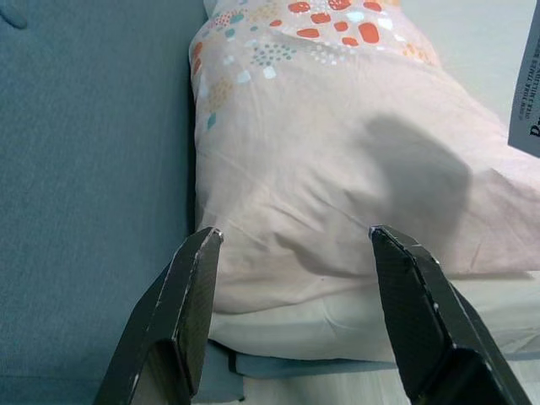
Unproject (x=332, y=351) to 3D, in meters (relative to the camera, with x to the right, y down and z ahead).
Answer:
(0.078, 0.191, 0.439)

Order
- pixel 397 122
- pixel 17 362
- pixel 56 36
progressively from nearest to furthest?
pixel 17 362
pixel 56 36
pixel 397 122

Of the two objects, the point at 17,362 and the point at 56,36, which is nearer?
the point at 17,362

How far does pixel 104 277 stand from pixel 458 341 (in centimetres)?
27.9

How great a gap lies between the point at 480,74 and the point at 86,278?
22.79 inches

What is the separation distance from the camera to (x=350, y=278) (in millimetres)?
383

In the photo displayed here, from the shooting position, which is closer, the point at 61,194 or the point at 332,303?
the point at 61,194

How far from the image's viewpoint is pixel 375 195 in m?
0.33

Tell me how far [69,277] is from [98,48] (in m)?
0.21

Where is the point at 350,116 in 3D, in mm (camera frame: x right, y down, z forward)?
(84, -92, 365)

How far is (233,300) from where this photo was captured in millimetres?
385

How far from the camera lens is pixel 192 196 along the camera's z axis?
518 millimetres

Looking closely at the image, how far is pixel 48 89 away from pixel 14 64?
0.093 feet

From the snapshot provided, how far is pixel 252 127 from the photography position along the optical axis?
0.39 metres

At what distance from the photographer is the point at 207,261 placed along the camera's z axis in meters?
0.10

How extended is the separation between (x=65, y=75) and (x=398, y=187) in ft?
0.98

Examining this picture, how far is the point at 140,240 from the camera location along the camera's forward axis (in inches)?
13.78

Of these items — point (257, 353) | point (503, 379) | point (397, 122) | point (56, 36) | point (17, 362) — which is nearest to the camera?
point (503, 379)

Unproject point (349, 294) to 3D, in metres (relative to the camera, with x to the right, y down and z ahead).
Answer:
(0.090, 0.107, 0.395)

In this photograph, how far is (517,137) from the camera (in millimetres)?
250

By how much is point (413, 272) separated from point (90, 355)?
0.26m

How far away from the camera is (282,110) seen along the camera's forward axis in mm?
391

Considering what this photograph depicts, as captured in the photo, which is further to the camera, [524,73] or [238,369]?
[238,369]
